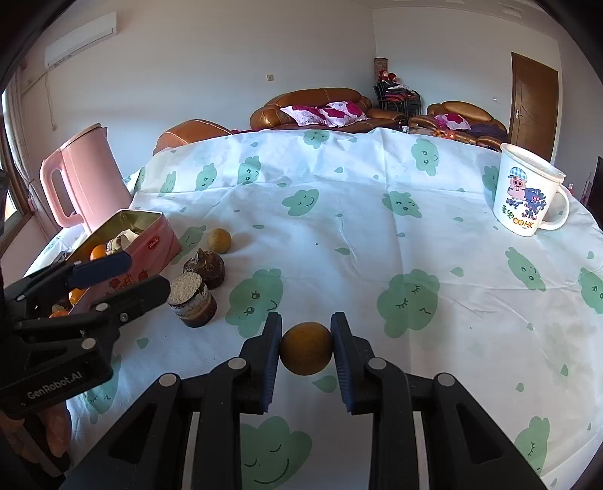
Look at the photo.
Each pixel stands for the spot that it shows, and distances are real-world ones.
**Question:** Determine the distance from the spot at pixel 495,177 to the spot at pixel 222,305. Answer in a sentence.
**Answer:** Going straight from the spot at pixel 495,177 to the spot at pixel 222,305 covers 406 millimeters.

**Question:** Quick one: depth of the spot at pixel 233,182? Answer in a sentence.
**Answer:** Relative to the camera, the spot at pixel 233,182 sits at a depth of 362 millimeters.

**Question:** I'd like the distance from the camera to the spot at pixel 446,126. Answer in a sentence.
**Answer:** In camera coordinates, the spot at pixel 446,126 has a depth of 2332 millimeters.

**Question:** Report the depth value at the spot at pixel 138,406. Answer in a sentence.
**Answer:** The camera is separated from the spot at pixel 138,406 by 47 millimeters.

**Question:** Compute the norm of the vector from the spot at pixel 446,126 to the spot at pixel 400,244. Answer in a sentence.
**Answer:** The direct distance between the spot at pixel 446,126 and the spot at pixel 400,244 works out to 3341 millimeters.

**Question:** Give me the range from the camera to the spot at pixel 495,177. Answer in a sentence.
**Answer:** The spot at pixel 495,177 appears at a camera distance of 253 millimeters.

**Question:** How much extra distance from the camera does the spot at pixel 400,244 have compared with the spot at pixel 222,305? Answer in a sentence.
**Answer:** The depth of the spot at pixel 400,244 exceeds that of the spot at pixel 222,305 by 27 millimeters.

